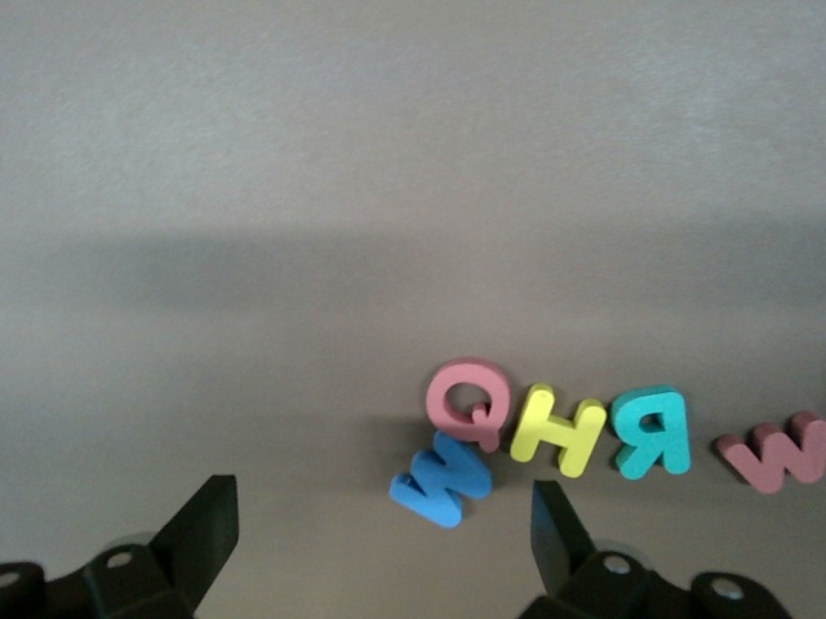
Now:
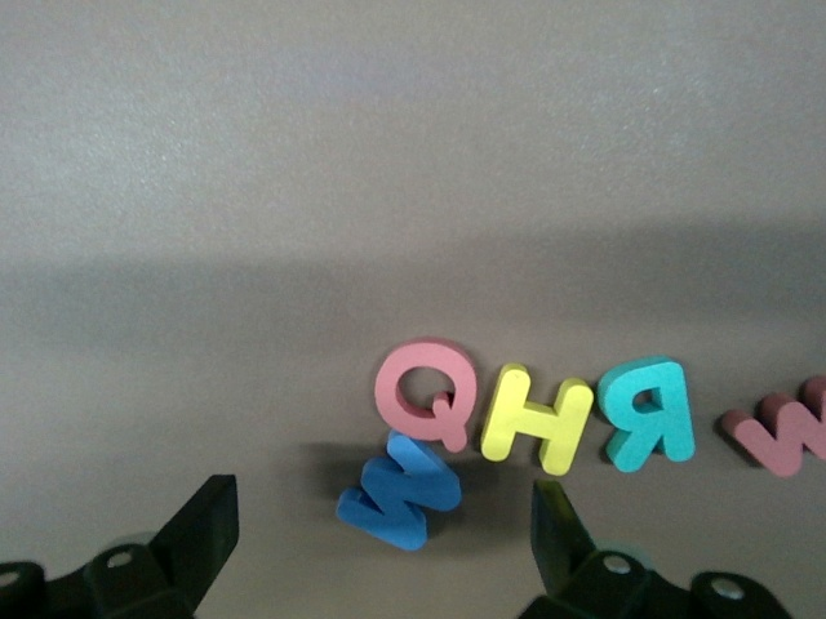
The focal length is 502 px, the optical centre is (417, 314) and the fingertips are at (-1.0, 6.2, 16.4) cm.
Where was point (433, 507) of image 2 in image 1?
[468, 495]
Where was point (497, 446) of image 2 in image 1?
[523, 450]
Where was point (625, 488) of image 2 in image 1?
[629, 492]
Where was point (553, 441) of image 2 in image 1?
[570, 449]
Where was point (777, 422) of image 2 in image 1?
[763, 448]
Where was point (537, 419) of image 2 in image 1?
[558, 431]
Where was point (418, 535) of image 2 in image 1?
[455, 516]
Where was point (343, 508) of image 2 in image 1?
[395, 489]
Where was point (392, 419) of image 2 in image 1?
[439, 423]
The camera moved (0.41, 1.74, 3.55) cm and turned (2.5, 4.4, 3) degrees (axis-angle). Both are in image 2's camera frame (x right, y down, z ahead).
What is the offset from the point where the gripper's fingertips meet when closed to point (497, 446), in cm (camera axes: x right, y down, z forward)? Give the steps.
In image 1: (523, 450)
Lens distortion: small
With the camera's turn undone = (523, 450) rotated by (-2.5, -4.4, -3) degrees = (492, 467)
Parallax in y = 467 − 446 = 21 px
Pixels from centre = 467 − 314 = 153 px
Depth = (focal length × move down − pixels from centre × move ahead) / parallax = (502 × 1.74 − 153 × 3.55) / 21 = (873.48 − 543.15) / 21 = 330.33 / 21 = 15.7 cm
Right of the camera = (x − centre x) × depth / focal length = (497 − 417) × 15.7 / 502 = 2.5 cm
Down from the camera = (y − centre y) × depth / focal length = (446 − 314) × 15.7 / 502 = 4.1 cm
From the fingertips = (right, down, depth) − fingertips = (2.5, 4.1, 15.7) − (-1.0, 6.2, 16.4) = (3.5, -2.1, -0.7) cm
Between the fingers? no
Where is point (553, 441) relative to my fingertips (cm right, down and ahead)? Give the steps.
In image 1: (570, 449)
Lens distortion: small
With the camera's turn undone = (570, 449) rotated by (-2.5, -4.4, -3) degrees = (538, 463)
Parallax in y = 463 − 441 = 22 px
Pixels from centre = 463 − 314 = 149 px
Depth = (focal length × move down − pixels from centre × move ahead) / parallax = (502 × 1.74 − 149 × 3.55) / 22 = (873.48 − 528.95) / 22 = 344.53 / 22 = 15.7 cm
Right of the camera = (x − centre x) × depth / focal length = (553 − 417) × 15.7 / 502 = 4.3 cm
Down from the camera = (y − centre y) × depth / focal length = (441 − 314) × 15.7 / 502 = 4.0 cm
From the fingertips = (right, down, depth) − fingertips = (4.3, 4.0, 15.7) − (-1.0, 6.2, 16.4) = (5.3, -2.2, -0.7) cm
Between the fingers? no
